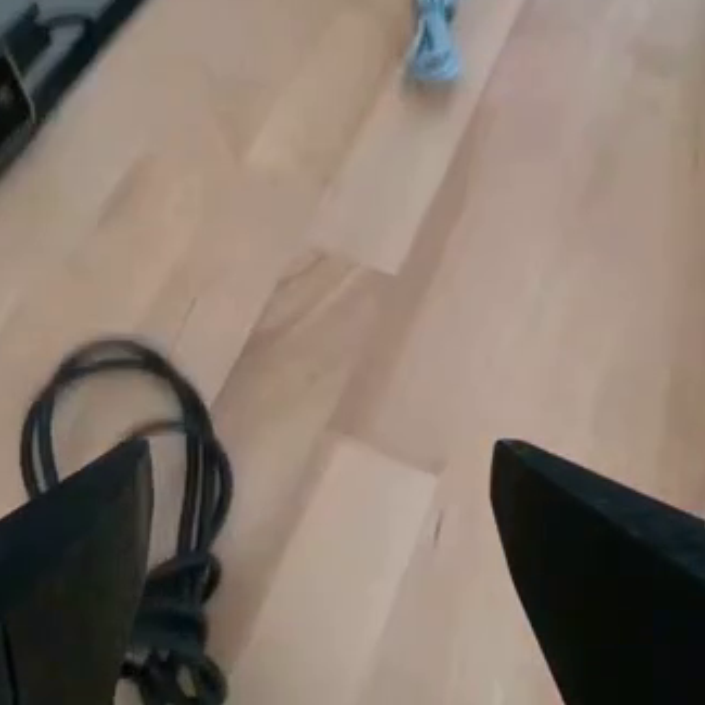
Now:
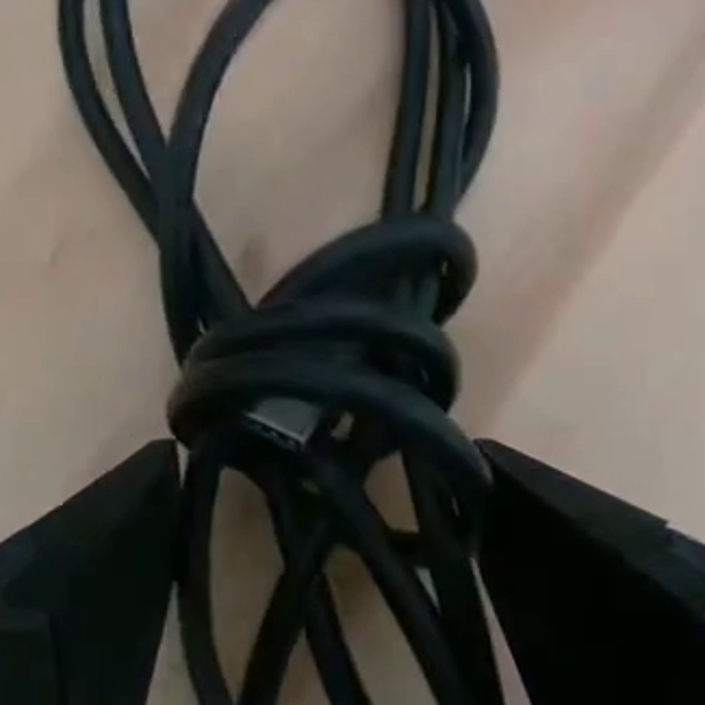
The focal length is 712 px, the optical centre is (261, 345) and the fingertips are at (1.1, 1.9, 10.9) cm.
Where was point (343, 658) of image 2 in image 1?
out of view
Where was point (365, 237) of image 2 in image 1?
[171, 565]
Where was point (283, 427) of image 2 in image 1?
[138, 658]
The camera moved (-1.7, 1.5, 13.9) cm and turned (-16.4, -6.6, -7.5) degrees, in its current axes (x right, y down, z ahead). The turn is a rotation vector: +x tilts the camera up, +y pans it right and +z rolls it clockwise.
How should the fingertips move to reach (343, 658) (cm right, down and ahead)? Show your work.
In image 1: out of view, so can't triangulate
Depth ~ 10.4 cm
Right of the camera = (x - centre x) * depth / focal length = (343 - 261) * 10.4 / 712 = 1.2 cm
Down from the camera = (y - centre y) * depth / focal length = (658 - 345) * 10.4 / 712 = 4.6 cm
From the fingertips = (right, down, depth) - fingertips = (1.2, 4.6, 10.4) - (1.1, 1.9, 10.9) = (0.1, 2.7, -0.5) cm
Is that point where the fingertips would close? no
